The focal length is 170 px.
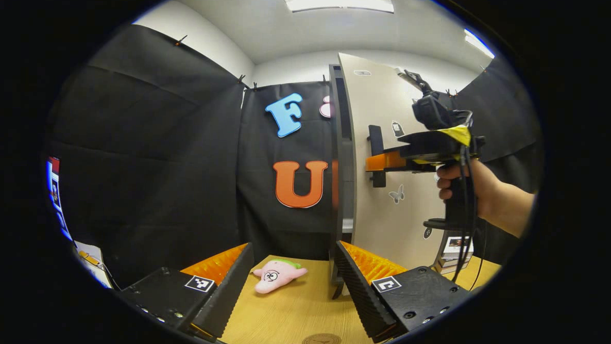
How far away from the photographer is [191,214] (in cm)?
61.7

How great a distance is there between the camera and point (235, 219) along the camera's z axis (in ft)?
2.79

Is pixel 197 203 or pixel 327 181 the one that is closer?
pixel 197 203

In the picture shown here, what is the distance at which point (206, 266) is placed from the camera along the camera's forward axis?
0.08m

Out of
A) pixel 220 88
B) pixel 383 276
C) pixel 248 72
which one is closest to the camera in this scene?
pixel 383 276

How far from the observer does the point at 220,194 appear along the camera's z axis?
78.5cm

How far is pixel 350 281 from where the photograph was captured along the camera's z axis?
94 mm

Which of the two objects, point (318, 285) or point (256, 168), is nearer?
point (318, 285)

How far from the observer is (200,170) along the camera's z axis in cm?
68.6

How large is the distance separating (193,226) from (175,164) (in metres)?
0.34

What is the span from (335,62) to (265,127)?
1209mm

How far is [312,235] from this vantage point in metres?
0.82

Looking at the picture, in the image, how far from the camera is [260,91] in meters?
1.01

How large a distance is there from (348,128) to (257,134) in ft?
2.21

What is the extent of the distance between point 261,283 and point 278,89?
122.7 centimetres

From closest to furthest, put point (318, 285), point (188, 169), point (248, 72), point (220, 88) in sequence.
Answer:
point (318, 285) < point (188, 169) < point (220, 88) < point (248, 72)

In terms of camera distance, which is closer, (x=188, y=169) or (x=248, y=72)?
(x=188, y=169)

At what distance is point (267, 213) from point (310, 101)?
821 millimetres

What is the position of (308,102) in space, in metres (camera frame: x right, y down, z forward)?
(0.021, -0.503, 0.966)

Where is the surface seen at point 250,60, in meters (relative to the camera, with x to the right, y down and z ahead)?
(-0.641, -1.511, 1.444)

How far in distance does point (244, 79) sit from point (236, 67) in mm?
592

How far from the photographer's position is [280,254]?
2.792 ft

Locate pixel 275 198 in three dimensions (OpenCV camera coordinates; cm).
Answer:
(-16.4, 16.7, 87.9)
